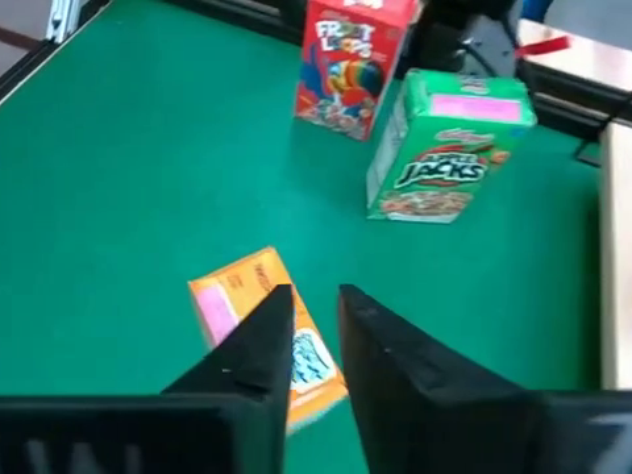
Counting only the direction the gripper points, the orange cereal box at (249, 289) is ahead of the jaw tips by 69 mm.
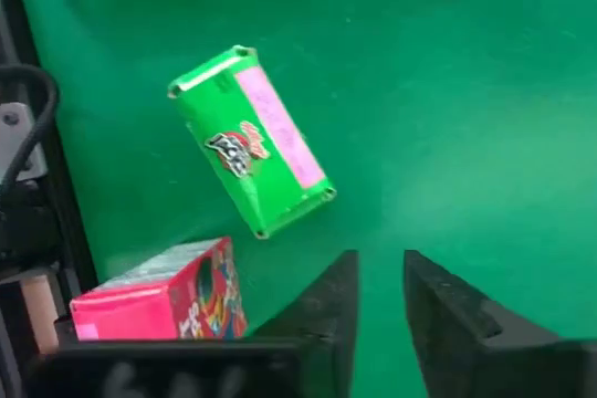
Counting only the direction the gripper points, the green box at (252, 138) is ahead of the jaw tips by 51 mm.
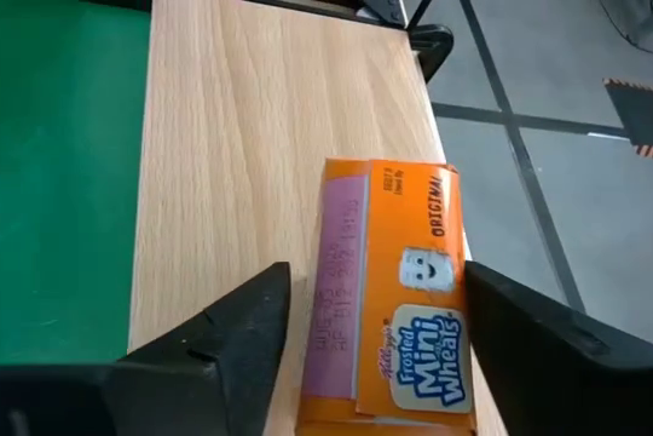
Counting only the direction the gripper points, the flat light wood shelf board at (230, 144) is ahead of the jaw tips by 140 mm.
